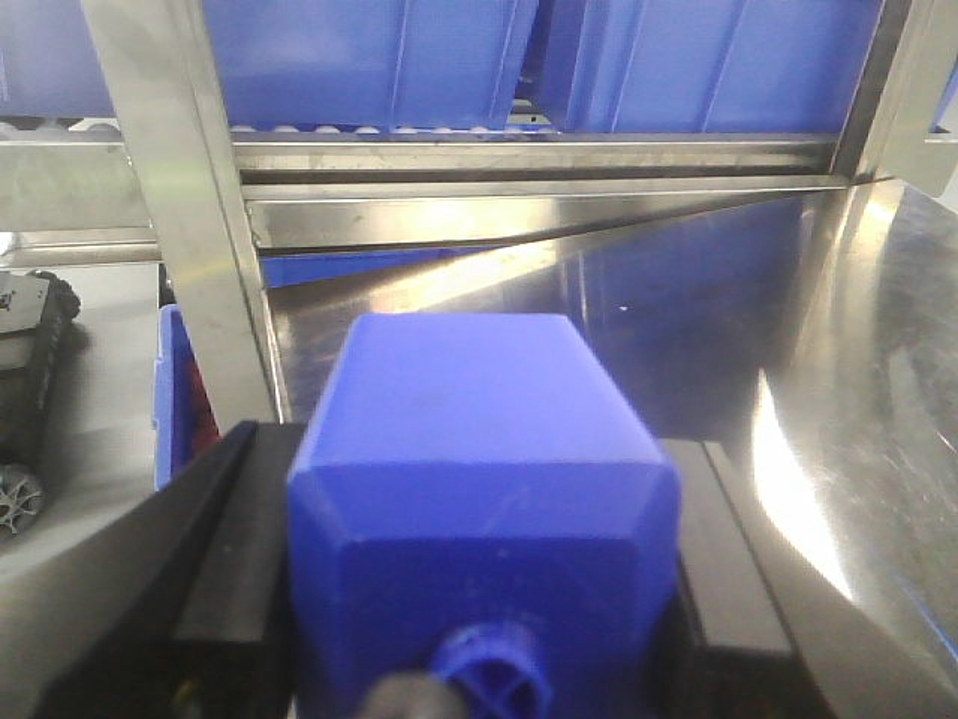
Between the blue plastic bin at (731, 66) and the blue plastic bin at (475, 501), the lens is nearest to the blue plastic bin at (475, 501).
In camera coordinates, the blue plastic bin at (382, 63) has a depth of 62.0cm.
